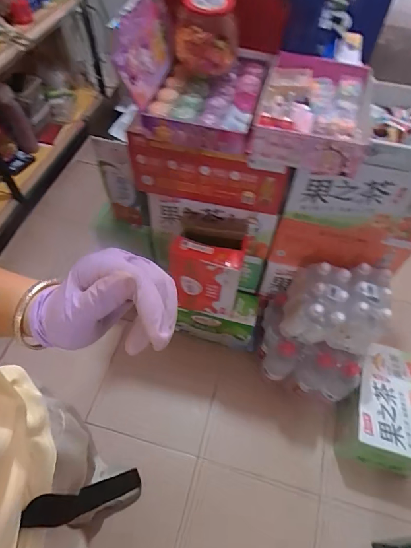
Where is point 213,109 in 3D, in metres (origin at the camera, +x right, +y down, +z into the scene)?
(0.019, -0.385, 0.864)

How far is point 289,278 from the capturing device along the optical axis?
1.22 m

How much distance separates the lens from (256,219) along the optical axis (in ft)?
3.48

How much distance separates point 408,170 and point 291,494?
1.00m

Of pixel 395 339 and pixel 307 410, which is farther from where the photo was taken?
pixel 395 339

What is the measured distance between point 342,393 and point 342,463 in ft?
0.86

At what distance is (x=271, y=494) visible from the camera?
116.1cm

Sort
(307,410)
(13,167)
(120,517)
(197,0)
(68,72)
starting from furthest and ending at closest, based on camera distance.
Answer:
(68,72)
(13,167)
(307,410)
(120,517)
(197,0)

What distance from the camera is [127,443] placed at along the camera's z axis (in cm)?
124.7

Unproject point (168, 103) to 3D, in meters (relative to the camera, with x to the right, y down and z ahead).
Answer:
(-0.088, -0.408, 0.879)

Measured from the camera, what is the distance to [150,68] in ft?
2.95

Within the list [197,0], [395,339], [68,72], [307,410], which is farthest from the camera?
[68,72]

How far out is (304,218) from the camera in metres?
1.03

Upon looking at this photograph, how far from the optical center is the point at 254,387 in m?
1.35

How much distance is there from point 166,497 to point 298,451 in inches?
17.83

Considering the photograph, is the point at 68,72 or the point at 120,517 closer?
the point at 120,517

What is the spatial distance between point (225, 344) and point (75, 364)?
569 millimetres

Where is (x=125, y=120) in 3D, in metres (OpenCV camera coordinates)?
(-0.245, -0.472, 1.131)

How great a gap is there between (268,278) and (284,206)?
33.4cm

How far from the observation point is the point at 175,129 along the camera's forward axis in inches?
33.23

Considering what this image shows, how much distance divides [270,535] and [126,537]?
0.43 m

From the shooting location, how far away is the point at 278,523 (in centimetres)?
111.2

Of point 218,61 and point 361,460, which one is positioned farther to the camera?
point 361,460
